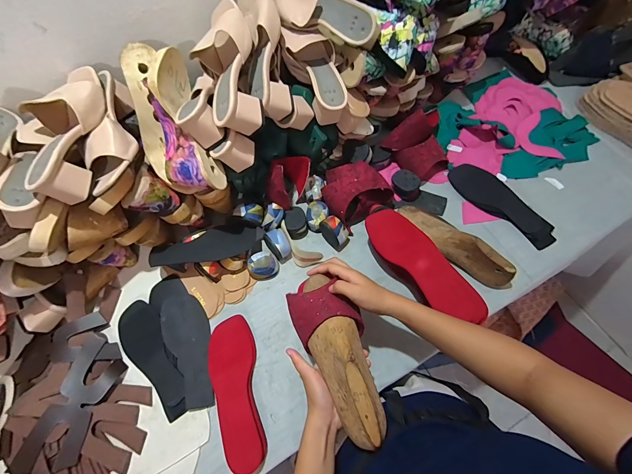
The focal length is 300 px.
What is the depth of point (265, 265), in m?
0.597
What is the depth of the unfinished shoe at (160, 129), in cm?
51.1
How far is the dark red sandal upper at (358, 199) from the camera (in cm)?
64.0
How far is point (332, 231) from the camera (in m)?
0.604
